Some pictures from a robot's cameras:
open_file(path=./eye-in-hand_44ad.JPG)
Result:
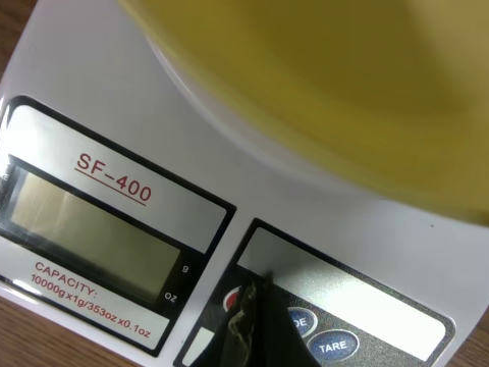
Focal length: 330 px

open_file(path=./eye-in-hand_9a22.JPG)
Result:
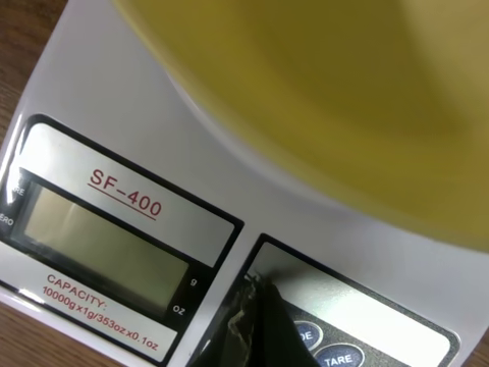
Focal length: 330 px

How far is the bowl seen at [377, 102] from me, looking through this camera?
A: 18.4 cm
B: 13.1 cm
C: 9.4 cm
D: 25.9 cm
C
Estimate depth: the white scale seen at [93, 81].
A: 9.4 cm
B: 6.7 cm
A
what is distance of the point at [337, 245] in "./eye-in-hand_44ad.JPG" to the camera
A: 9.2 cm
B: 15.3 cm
A
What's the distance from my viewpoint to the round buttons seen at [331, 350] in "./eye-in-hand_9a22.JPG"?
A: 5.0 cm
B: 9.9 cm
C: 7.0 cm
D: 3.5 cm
B
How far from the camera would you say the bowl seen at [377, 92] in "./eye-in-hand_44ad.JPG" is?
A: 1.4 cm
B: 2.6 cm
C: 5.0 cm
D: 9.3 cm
D
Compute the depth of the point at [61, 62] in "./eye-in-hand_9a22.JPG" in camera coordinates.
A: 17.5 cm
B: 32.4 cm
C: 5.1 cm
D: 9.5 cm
D
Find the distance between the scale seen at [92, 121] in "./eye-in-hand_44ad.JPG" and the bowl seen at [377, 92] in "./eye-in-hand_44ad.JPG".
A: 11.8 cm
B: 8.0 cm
B
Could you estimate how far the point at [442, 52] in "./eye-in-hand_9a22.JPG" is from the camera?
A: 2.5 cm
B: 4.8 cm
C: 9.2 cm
C
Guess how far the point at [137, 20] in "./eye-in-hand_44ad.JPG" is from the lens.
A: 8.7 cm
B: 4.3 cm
A
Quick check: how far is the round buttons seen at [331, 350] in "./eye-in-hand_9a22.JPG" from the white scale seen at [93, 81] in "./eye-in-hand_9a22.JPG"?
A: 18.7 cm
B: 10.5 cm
B
